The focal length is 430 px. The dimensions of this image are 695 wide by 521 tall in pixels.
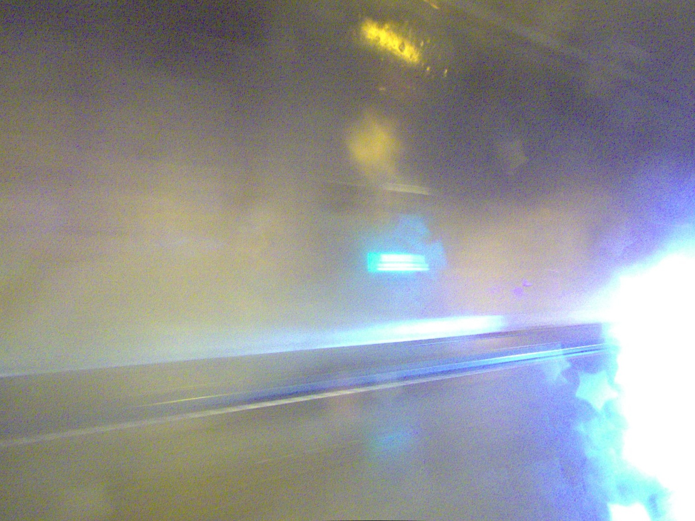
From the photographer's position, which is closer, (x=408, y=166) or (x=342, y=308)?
(x=342, y=308)

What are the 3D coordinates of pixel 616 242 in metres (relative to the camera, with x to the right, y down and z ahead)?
(6.96, -0.44, 10.57)

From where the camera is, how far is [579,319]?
9487 mm

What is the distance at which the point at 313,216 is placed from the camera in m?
6.74

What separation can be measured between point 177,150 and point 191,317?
83.5 inches

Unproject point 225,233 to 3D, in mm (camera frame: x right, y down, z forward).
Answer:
(-1700, -362, 6143)

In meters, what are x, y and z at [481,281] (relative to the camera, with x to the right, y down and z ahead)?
(2.67, 0.39, 8.31)

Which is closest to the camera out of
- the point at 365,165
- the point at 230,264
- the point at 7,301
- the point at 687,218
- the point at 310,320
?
the point at 7,301

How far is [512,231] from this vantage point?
8746mm

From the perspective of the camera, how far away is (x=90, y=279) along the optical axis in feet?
17.8

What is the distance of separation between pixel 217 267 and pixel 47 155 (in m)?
2.27

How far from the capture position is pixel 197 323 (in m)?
5.90

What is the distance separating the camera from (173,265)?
5.84 meters

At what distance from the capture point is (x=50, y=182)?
5.25 meters

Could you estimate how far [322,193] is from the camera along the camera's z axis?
6785mm

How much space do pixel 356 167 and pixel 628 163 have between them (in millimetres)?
7655

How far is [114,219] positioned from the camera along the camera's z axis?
555cm

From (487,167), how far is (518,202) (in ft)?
3.92

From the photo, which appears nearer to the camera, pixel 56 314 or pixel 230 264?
pixel 56 314

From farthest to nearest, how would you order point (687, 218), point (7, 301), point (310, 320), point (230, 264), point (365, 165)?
point (687, 218) → point (365, 165) → point (310, 320) → point (230, 264) → point (7, 301)

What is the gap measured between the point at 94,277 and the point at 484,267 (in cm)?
649

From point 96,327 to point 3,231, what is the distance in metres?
1.39

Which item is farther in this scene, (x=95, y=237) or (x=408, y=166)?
(x=408, y=166)
